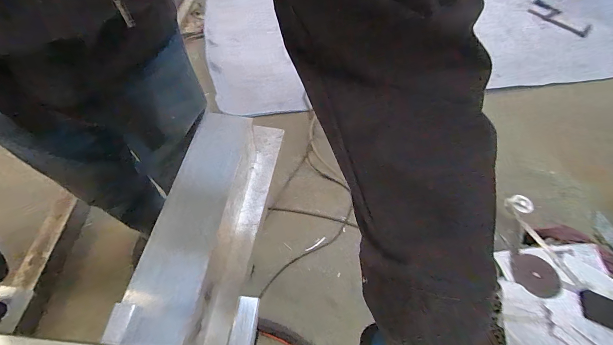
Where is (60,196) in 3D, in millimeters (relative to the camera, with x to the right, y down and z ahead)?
(-925, 90, 1110)

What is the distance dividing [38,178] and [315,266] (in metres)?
1.05

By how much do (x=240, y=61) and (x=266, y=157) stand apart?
1.14 metres

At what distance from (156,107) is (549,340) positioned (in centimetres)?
102.2

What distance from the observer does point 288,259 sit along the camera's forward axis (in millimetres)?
1098

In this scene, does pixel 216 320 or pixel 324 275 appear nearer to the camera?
pixel 216 320

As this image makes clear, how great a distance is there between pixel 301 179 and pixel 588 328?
983 millimetres

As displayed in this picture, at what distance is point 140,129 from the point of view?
480 millimetres

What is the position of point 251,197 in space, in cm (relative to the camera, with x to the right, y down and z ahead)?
(-11.3, 5.3, 61.1)

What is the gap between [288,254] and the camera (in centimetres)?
111.0

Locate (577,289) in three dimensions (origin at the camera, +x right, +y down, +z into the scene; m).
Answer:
(0.706, 0.304, 0.768)

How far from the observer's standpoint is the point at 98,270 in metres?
1.10

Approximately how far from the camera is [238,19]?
1.63 meters

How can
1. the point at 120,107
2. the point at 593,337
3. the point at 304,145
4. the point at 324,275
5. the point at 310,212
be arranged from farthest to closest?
the point at 304,145, the point at 310,212, the point at 324,275, the point at 593,337, the point at 120,107

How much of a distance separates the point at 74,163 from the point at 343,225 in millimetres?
869

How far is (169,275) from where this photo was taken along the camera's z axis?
1.466 ft

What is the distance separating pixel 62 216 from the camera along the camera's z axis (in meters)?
1.09

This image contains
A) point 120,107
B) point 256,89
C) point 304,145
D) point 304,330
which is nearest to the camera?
point 120,107

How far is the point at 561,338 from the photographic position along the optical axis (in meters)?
0.72

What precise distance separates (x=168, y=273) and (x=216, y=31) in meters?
1.49

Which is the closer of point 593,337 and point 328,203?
point 593,337

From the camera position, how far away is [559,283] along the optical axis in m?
0.79

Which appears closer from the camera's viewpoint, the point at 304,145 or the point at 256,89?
the point at 304,145
